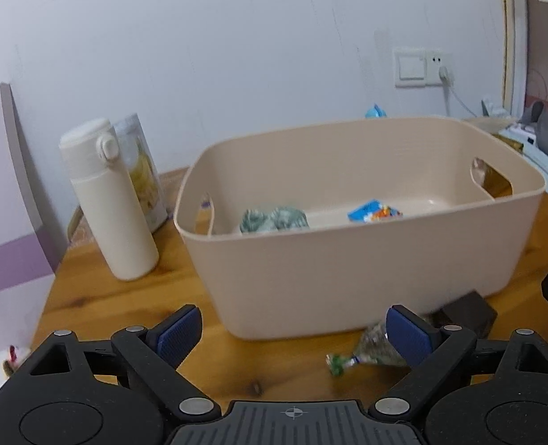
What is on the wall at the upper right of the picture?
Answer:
It is a white light switch and power socket with something plugged in.
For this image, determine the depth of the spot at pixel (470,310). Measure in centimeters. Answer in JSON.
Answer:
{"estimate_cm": 21.3}
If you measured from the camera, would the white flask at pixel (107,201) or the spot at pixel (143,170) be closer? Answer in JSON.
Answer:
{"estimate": "white flask"}
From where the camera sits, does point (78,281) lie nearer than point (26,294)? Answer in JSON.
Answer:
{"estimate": true}
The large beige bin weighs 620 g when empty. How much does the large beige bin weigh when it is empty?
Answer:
620 g
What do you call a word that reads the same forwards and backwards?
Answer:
A palindrome
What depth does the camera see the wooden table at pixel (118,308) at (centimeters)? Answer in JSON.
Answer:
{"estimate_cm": 32.0}
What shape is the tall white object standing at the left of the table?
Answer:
Roughly a cylinder
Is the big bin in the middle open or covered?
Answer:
Open at the top
